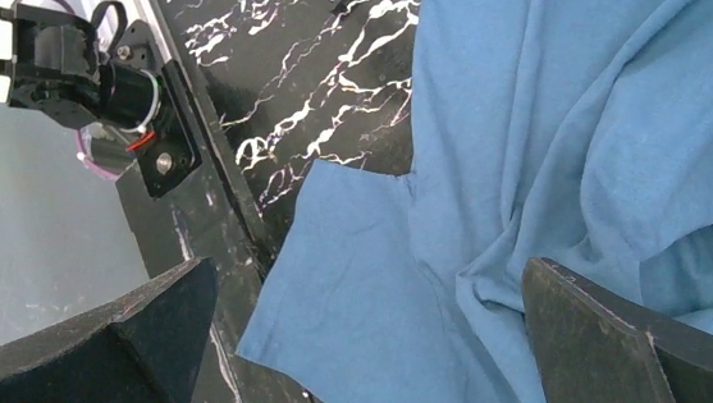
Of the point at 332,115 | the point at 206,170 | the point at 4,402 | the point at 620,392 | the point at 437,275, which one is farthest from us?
the point at 206,170

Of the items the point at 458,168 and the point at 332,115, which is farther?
the point at 332,115

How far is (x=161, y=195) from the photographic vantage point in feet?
1.815

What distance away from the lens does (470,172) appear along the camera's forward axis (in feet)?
1.254

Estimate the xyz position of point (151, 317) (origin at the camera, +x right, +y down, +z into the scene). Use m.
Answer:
(-0.039, 0.022, 0.108)

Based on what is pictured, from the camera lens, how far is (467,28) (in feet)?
1.307

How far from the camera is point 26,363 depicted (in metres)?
0.078

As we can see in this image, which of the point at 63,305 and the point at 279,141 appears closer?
the point at 279,141

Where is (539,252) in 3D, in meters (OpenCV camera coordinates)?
(0.108, 0.030, 0.324)

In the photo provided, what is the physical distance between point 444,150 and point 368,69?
10.3 cm

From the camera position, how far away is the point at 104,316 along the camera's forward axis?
0.101 meters

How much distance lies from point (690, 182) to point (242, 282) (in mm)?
356

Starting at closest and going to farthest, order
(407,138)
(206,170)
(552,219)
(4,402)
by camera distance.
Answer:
(4,402)
(552,219)
(407,138)
(206,170)

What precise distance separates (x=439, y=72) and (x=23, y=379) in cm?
36.8

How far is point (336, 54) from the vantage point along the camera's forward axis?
464 mm

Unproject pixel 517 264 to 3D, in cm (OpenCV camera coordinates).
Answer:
(9.6, 3.7, 32.5)

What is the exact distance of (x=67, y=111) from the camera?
494mm

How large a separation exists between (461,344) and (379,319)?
0.216 feet

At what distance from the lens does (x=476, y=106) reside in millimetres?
387

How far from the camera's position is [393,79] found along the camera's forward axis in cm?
43.2

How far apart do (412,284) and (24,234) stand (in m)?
0.516

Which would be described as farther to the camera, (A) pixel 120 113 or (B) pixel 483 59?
(A) pixel 120 113

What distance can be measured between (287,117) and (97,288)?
0.286 meters
